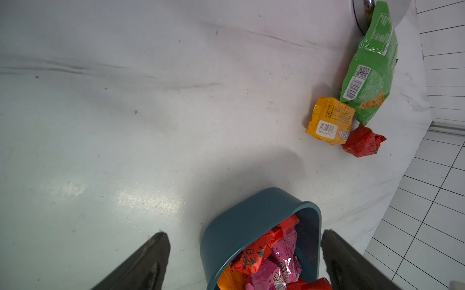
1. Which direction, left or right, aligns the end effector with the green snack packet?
right
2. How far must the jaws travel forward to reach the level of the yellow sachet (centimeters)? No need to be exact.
15
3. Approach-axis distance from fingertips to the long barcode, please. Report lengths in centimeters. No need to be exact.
18
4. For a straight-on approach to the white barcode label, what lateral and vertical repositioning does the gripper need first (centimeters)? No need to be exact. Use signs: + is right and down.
(13, 0)
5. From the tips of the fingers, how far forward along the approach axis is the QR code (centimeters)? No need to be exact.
19
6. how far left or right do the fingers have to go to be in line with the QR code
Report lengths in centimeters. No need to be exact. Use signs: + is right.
18
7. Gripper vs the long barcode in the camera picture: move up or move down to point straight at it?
up
